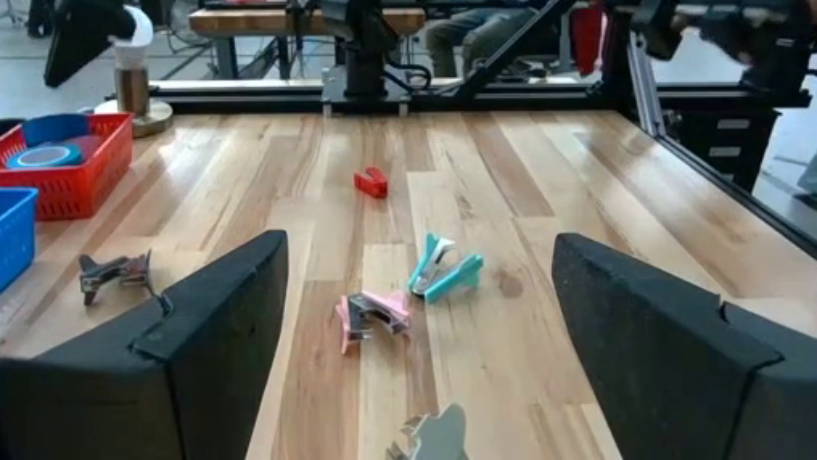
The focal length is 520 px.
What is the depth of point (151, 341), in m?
0.06
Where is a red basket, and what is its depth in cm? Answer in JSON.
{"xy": [74, 187], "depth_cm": 46.2}
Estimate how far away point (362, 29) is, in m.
0.69
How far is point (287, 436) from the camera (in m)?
0.27
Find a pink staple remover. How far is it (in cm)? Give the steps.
Location: (361, 308)
Endpoints: (341, 324), (409, 312)
Apparent size = √((409 − 341)² + (324 − 312)²) = 69 px
True size ≈ 4.5 cm
Depth = focal length × true size / apparent size = 520 × 4.5 / 69 = 33.9 cm
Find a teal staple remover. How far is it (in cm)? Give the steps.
Location: (431, 282)
Endpoints: (419, 263), (476, 285)
Apparent size = √((476 − 419)² + (285 − 263)²) = 61 px
True size ≈ 4.6 cm
Depth = focal length × true size / apparent size = 520 × 4.6 / 61 = 39.2 cm
